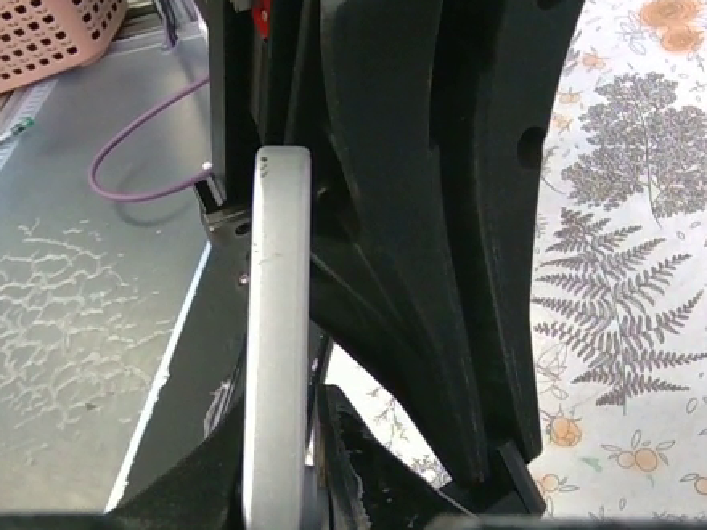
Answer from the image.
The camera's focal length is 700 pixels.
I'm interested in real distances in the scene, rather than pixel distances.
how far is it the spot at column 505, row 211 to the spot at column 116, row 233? 553 millimeters
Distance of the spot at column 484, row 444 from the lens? 167 millimeters
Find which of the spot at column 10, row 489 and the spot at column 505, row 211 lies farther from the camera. The spot at column 10, row 489
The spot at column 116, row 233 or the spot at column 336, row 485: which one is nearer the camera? The spot at column 336, row 485
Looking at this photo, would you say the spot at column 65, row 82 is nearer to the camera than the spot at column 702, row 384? No
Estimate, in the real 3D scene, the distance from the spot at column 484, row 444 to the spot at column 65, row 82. 868 millimeters
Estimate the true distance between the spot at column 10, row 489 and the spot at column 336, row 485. 489 millimeters
